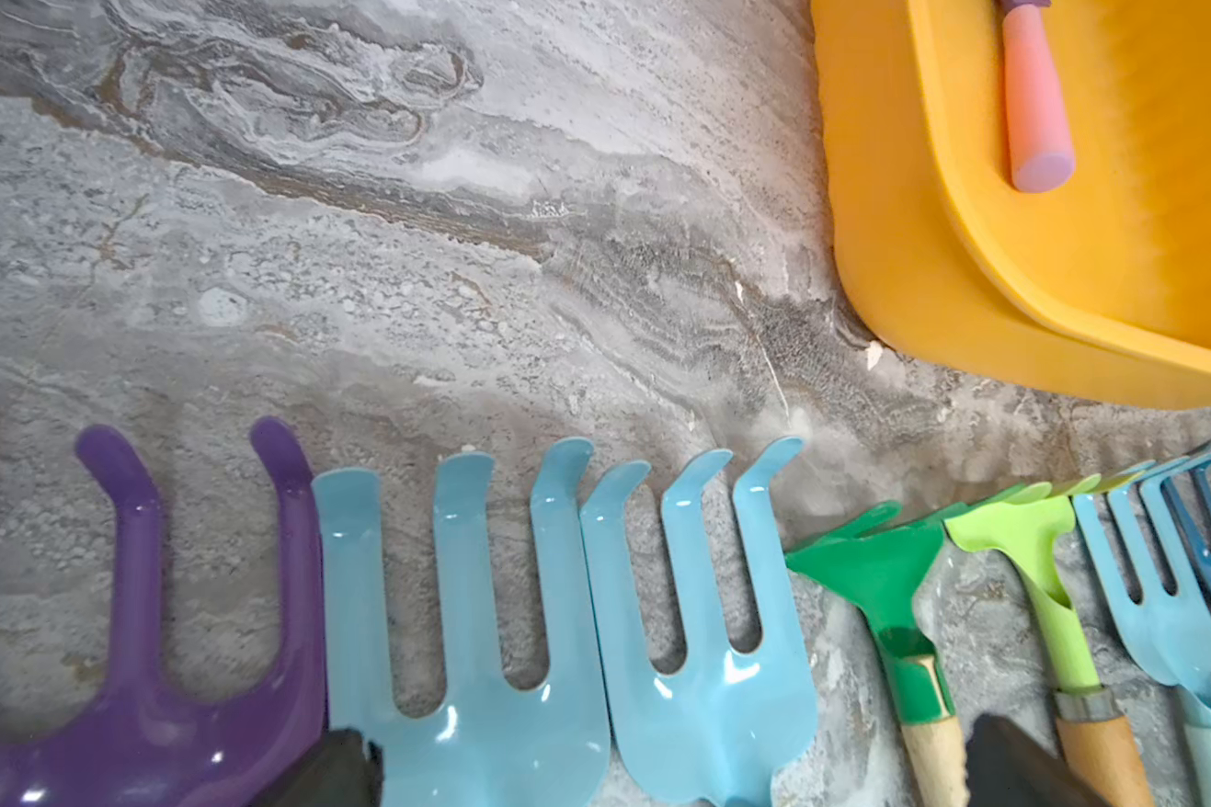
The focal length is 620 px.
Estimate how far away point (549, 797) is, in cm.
15.0
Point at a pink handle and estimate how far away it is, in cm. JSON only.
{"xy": [1041, 144], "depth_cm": 28.2}
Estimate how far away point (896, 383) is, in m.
0.242
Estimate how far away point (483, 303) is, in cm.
18.5
